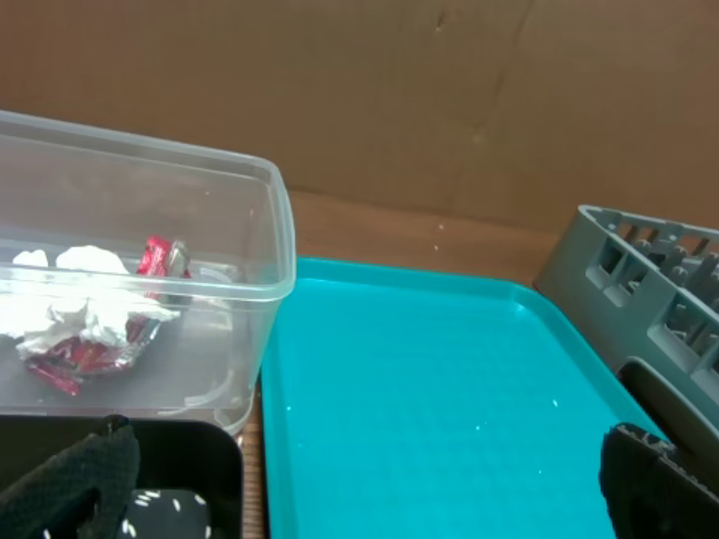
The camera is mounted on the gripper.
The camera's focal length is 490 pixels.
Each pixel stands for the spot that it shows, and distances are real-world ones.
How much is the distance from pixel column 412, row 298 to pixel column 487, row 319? 7.5 centimetres.
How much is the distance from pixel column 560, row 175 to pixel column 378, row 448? 52.2 centimetres.
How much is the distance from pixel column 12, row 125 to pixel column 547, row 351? 45.9 centimetres.
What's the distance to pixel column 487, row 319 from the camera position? 46.5 centimetres.
